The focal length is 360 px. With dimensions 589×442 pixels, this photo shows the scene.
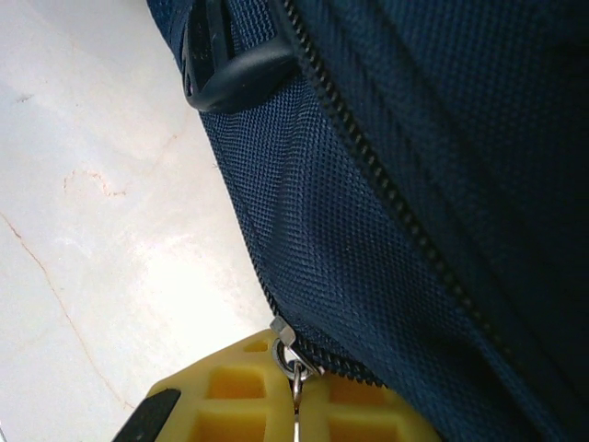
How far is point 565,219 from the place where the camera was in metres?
0.045

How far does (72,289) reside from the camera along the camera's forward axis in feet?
0.551

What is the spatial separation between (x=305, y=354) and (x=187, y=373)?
2.3cm

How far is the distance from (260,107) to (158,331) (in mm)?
122

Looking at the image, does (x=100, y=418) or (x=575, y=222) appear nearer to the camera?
(x=575, y=222)

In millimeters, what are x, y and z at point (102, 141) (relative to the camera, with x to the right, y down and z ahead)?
(-94, -39, 179)

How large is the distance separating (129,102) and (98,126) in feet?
0.066

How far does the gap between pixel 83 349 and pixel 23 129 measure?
0.123 metres

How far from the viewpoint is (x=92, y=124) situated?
0.182m

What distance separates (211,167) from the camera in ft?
0.531

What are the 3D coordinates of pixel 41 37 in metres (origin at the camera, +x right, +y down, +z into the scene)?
(-0.141, -0.103, 0.201)

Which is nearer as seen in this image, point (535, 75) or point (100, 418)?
point (535, 75)

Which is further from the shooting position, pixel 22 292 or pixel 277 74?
pixel 22 292

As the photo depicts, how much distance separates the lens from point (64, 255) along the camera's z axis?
17.2 centimetres

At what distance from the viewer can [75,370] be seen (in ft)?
0.526

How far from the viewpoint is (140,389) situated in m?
0.152

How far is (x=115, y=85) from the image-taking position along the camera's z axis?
0.183 meters
